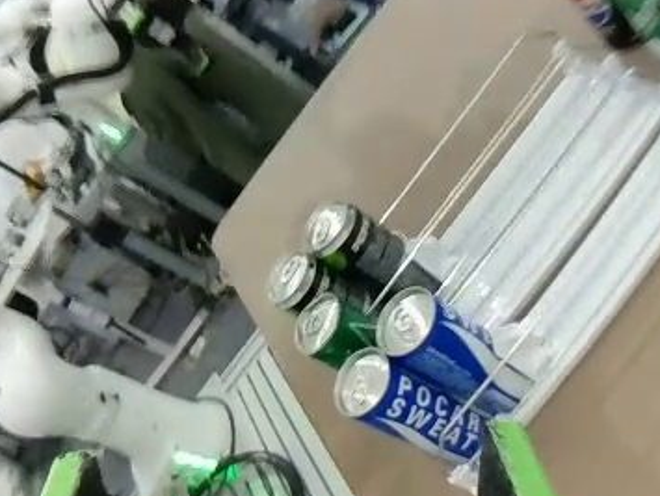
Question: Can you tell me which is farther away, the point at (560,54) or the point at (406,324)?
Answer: the point at (560,54)

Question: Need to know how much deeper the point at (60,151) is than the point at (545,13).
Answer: 87.0in

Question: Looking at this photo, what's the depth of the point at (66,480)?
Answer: 5.0in

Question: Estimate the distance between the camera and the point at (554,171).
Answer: 23.6in

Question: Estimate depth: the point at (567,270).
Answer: 21.1in

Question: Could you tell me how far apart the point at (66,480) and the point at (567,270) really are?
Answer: 19.0in

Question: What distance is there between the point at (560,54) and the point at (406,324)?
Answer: 14.1in

